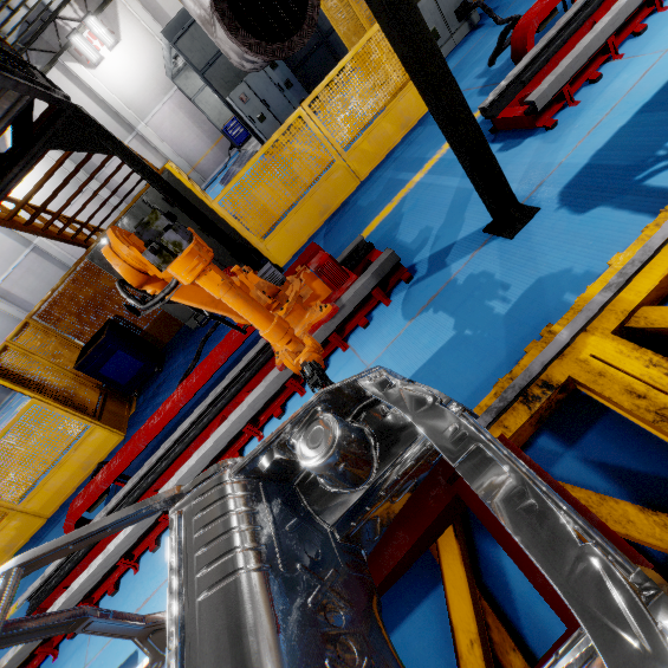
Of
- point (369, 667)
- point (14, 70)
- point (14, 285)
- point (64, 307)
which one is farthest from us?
point (14, 285)

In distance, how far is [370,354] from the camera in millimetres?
3654

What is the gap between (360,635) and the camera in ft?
4.91

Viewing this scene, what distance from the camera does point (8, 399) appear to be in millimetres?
23036

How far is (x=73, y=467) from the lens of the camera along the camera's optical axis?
22.0 feet

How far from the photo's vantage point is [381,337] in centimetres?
369

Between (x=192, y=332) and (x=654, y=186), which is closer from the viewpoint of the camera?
(x=654, y=186)

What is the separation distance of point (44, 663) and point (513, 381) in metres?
5.78

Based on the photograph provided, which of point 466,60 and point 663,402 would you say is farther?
point 466,60

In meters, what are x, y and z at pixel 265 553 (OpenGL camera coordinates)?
(-0.27, -0.88, -1.57)

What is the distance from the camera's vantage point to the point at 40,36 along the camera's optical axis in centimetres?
1698

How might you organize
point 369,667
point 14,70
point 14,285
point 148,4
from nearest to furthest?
point 369,667, point 14,70, point 148,4, point 14,285

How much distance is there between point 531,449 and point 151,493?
4.23 meters

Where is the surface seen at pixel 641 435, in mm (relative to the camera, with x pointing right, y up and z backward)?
(1564, -512, -1897)

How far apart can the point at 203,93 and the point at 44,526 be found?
1904cm

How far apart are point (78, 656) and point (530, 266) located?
571 cm

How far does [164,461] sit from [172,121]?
2111 centimetres

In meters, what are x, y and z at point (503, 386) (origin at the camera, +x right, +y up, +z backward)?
(1.04, -0.31, -2.31)

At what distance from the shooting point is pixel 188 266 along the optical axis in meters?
2.20

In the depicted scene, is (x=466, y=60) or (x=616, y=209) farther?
(x=466, y=60)

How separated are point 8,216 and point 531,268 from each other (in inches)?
310

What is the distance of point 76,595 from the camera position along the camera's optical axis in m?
4.09

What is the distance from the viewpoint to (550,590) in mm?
1499
